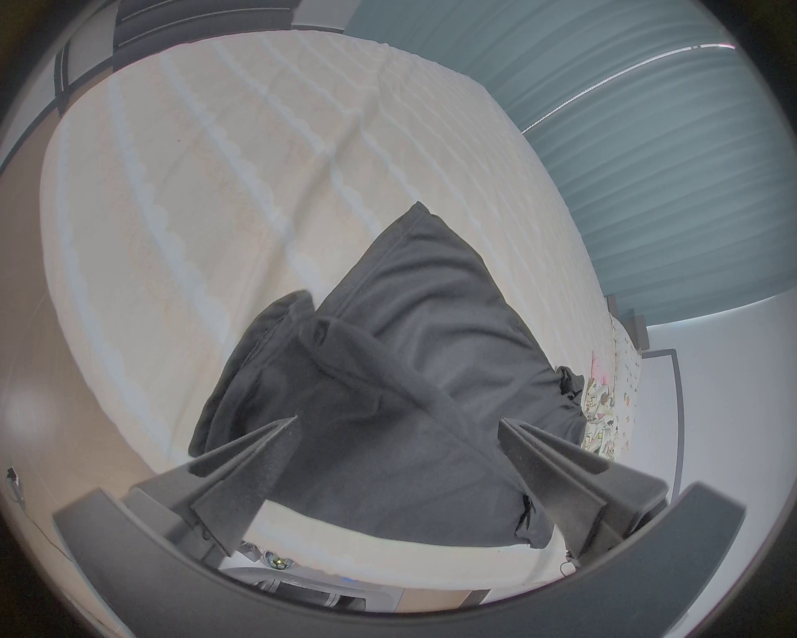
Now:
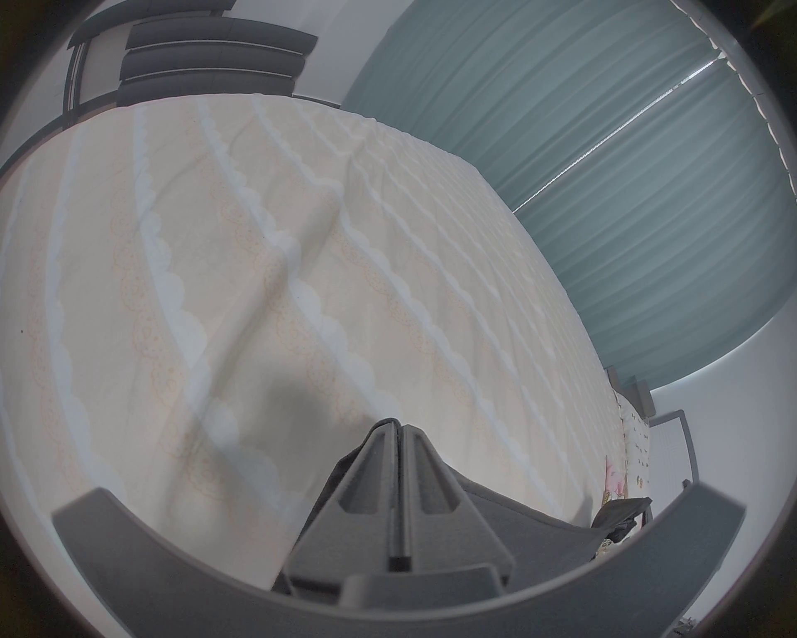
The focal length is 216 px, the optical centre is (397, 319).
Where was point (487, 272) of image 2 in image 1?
[481, 159]
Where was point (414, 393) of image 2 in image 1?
[429, 195]
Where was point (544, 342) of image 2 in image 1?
[531, 222]
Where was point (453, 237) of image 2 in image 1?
[454, 132]
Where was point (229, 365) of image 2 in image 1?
[337, 155]
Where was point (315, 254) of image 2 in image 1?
[369, 122]
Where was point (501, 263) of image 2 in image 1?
[496, 159]
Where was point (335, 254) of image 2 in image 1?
[380, 124]
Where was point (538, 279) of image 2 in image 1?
[534, 185]
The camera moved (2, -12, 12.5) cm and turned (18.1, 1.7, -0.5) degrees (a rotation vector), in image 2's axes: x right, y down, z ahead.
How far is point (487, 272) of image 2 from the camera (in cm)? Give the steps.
Same point in image 1: (481, 159)
Lens distortion: too large to triangulate
Depth by eye: about 32.3 cm
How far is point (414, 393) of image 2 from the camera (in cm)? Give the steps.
Same point in image 1: (429, 195)
Lens distortion: too large to triangulate
Depth by eye: about 14.8 cm
